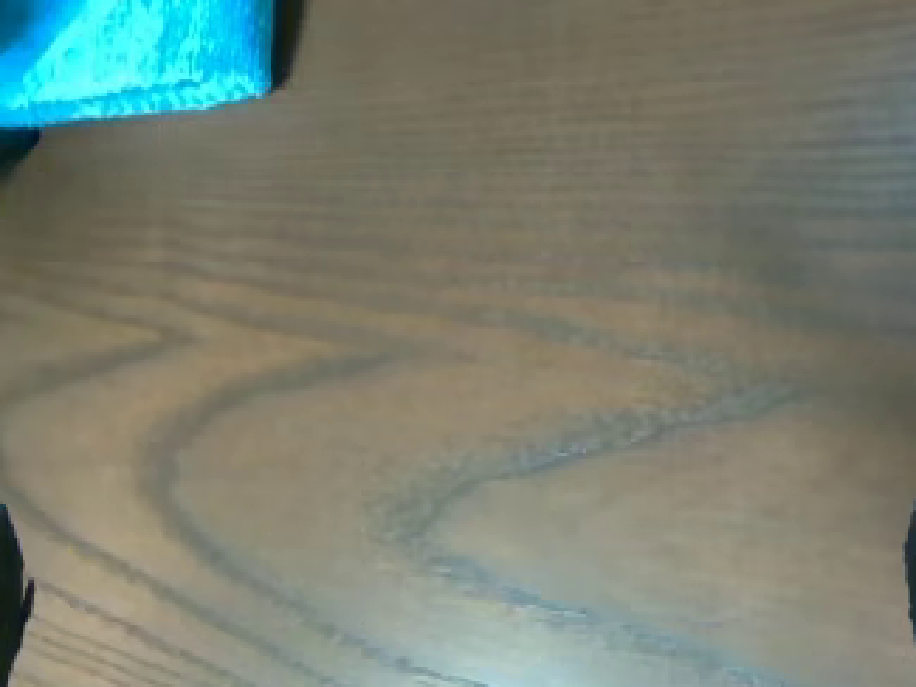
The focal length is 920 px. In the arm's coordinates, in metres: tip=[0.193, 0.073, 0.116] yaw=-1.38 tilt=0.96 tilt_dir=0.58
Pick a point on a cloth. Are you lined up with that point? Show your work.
Cloth: pixel (122, 1)
Going straight down, the gripper lands at: (725, 600)
Offset right in the image ≈ -0.182 m
Offset up in the image ≈ 0.202 m
Image right, in the arm's axes = (cos(yaw), sin(yaw)) = (cos(-1.38), sin(-1.38)) = (0.190, -0.982)
Image up, in the arm's axes = (-sin(yaw), cos(yaw)) = (0.982, 0.190)
Move = offset right × image right + offset up × image up = -0.182 × (0.190, -0.982) + 0.202 × (0.982, 0.190) = (0.164, 0.217) m
New position = tip + move = (0.193, 0.073) + (0.164, 0.217) = (0.357, 0.290) m
Distance to move = √(0.164² + 0.217²) = 0.272 m
Lined up (within 0.02 m)? 0.272 ≥ 0.02, so no
